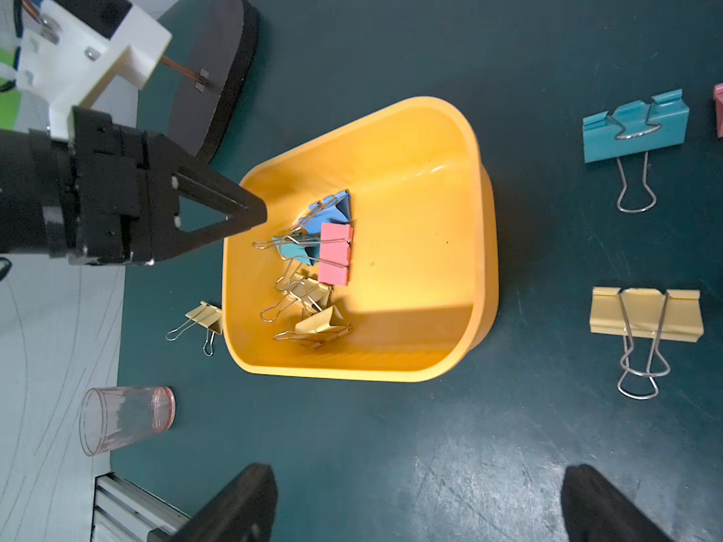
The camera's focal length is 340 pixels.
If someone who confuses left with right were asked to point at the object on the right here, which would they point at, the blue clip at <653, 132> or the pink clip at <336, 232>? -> The pink clip
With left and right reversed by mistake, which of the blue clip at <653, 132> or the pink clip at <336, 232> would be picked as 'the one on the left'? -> The blue clip
